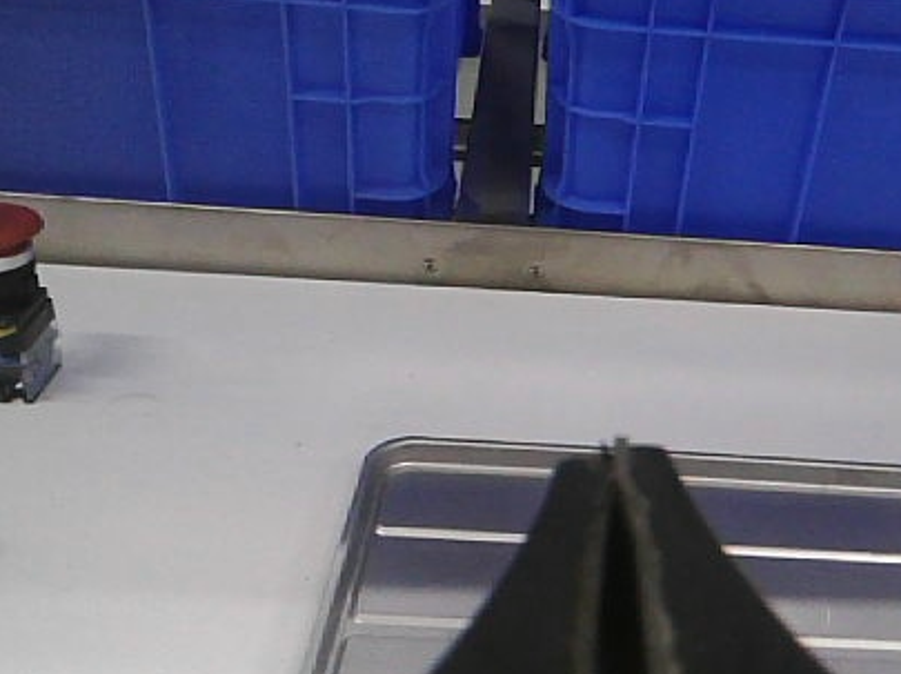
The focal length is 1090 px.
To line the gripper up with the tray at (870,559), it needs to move 10 cm right.
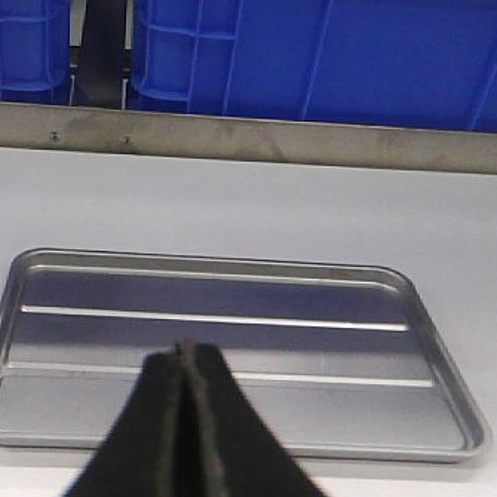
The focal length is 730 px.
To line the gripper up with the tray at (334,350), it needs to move 8 cm right.
